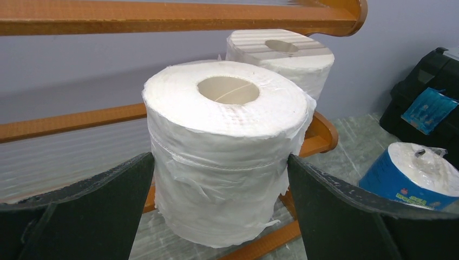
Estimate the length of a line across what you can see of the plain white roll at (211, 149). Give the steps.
True span ~ 12.7 cm
Edges: (181, 236), (241, 63)
Apparent span = sqrt((241 - 181)**2 + (236 - 63)**2) = 183 px
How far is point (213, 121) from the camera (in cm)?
11.5
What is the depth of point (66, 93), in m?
0.334
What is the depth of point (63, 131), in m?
0.245
